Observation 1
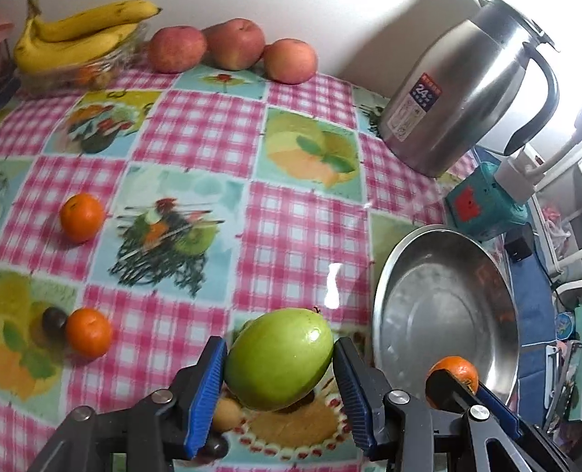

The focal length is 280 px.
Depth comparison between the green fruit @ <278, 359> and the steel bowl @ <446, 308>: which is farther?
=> the steel bowl
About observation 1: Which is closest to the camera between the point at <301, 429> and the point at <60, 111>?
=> the point at <301, 429>
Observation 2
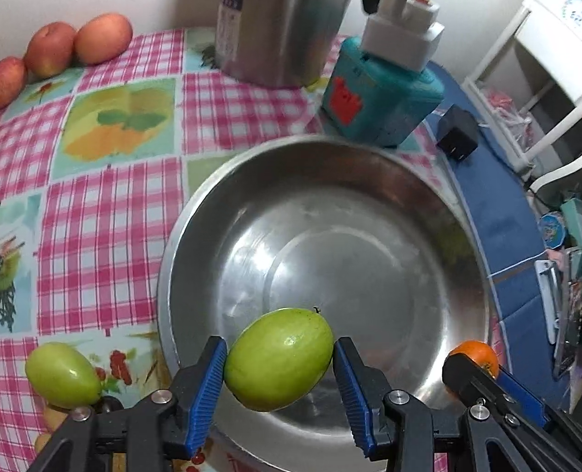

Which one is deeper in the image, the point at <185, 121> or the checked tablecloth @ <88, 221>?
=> the point at <185, 121>
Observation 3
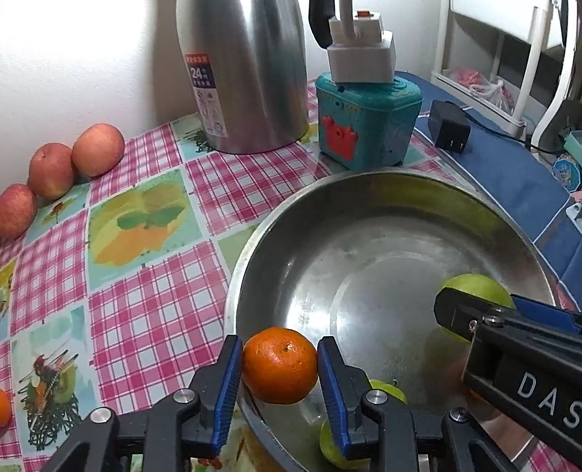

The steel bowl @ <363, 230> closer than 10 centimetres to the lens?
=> no
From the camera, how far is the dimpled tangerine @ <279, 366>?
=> ~10.5 centimetres
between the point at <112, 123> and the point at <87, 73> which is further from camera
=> the point at <112, 123>
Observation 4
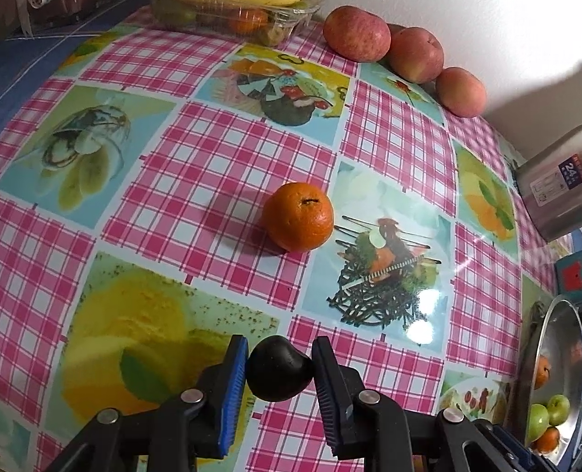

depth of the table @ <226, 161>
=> ~18.2 centimetres
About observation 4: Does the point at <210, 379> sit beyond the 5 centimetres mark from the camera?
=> yes
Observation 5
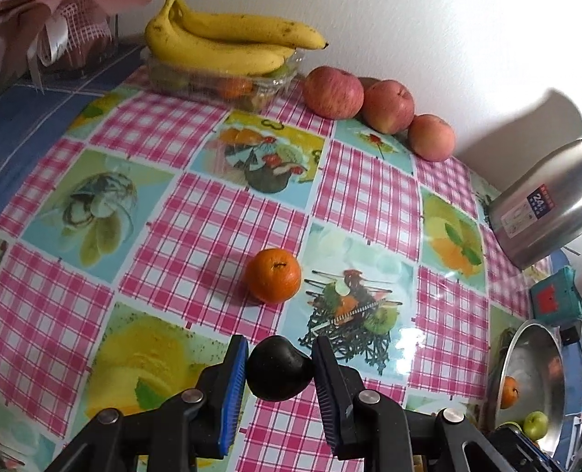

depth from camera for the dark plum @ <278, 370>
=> ~10.2 centimetres
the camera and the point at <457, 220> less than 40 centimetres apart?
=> yes
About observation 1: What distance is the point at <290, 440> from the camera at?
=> ~17.4 centimetres
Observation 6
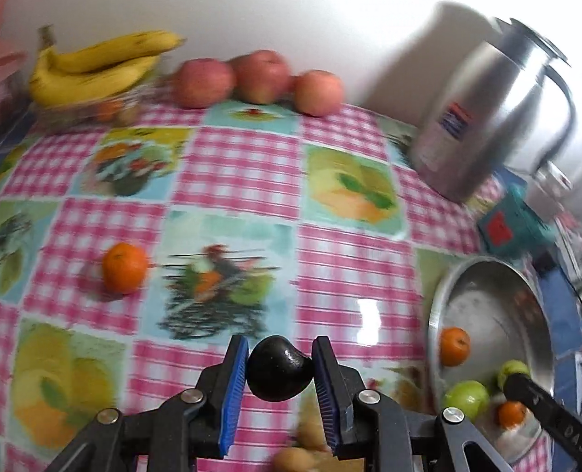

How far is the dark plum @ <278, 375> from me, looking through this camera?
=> ~10.2 centimetres
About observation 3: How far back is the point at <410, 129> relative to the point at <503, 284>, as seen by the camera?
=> ~6.1 centimetres
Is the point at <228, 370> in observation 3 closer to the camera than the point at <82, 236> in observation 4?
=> yes
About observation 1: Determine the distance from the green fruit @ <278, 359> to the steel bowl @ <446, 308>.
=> ~25.0 centimetres
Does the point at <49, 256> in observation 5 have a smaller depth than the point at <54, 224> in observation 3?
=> yes
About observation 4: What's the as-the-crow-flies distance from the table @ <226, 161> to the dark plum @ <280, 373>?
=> ~13.7 centimetres
